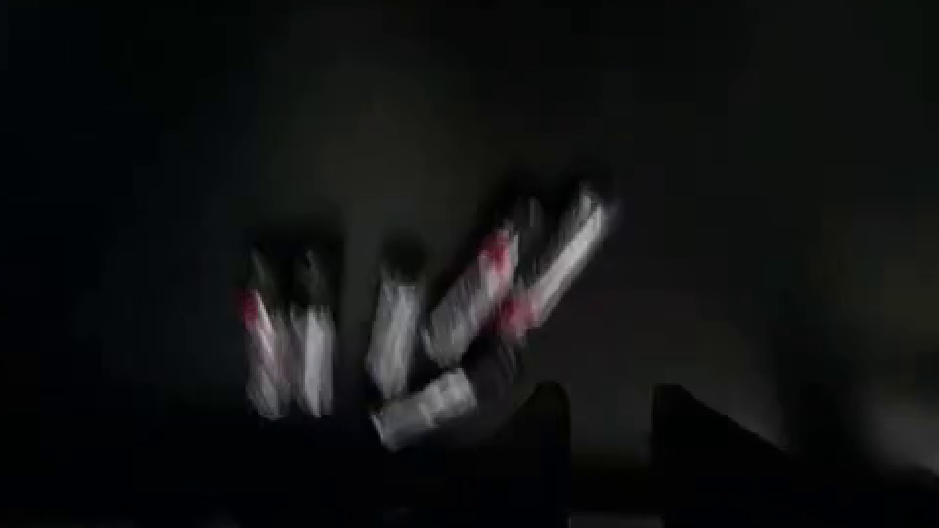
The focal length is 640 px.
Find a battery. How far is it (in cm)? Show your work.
Pixel: (468, 306)
Edges: (469, 268), (506, 296)
Span in pixels = √((506 − 469)² + (296 − 268)²) = 46 px
True span ≈ 1.1 cm
Distance from the camera = focal length × true span / span in pixels = 640 × 1.1 / 46 = 15.3 cm
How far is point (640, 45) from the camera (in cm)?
11.5
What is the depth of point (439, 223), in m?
0.136
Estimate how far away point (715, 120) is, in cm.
12.9
